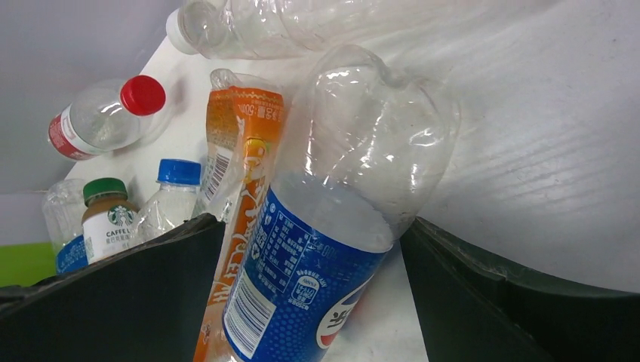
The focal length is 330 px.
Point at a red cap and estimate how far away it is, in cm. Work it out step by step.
Pixel: (143, 97)
Opposite edges: (123, 105), (161, 86)
Span in the image = sqrt((161 - 123)^2 + (105 - 86)^2) = 42 px
Real span: about 3.4 cm
Distance from the camera = focal length * real span / span in the image = 330 * 3.4 / 42 = 26.7 cm
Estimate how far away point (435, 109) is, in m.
0.139
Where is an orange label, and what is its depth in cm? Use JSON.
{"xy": [259, 105], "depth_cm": 16.0}
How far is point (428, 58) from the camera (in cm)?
14.5
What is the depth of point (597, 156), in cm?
10.7
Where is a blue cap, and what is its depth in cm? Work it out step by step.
Pixel: (179, 171)
Opposite edges: (178, 184), (180, 160)
Span in the image = sqrt((180 - 178)^2 + (184 - 160)^2) = 24 px
Real span: about 1.8 cm
Distance from the camera = focal length * real span / span in the image = 330 * 1.8 / 24 = 24.8 cm
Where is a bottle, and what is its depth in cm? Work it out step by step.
Pixel: (100, 124)
Opposite edges: (95, 84), (117, 147)
Span in the image = sqrt((117 - 95)^2 + (147 - 84)^2) = 67 px
Real span: about 6.4 cm
Distance from the camera = focal length * real span / span in the image = 330 * 6.4 / 67 = 31.5 cm
